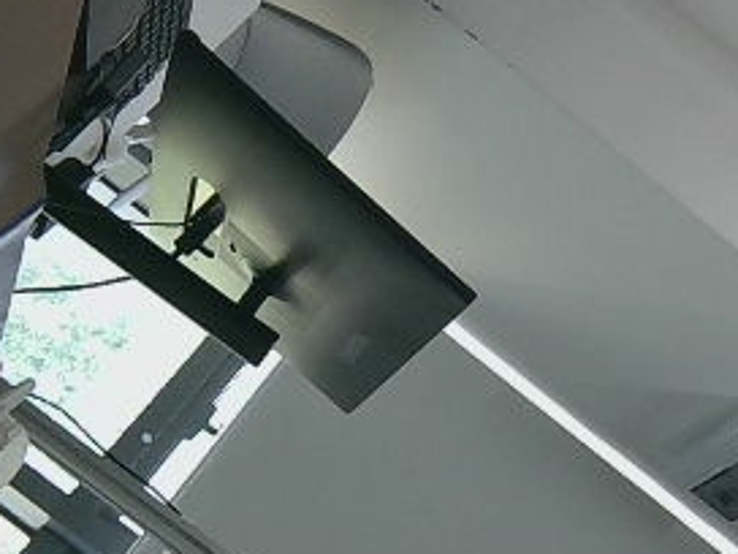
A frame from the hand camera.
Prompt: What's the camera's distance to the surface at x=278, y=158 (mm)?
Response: 1056 mm

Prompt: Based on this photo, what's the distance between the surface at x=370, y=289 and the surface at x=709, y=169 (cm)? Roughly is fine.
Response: 149 cm

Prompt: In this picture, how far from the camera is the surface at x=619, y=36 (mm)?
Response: 2507 mm

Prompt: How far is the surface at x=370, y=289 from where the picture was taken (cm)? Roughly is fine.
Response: 112 cm

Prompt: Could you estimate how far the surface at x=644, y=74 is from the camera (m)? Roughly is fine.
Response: 2.49 m

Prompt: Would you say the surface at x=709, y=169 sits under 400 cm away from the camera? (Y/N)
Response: Y

